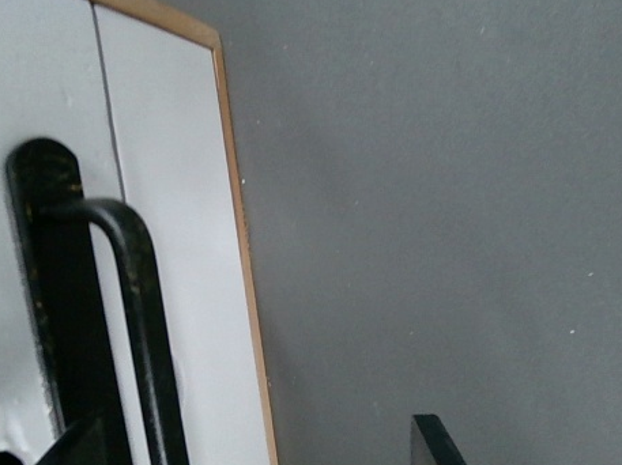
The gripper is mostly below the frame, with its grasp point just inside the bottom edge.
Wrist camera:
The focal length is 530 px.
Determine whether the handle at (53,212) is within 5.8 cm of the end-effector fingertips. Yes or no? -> no
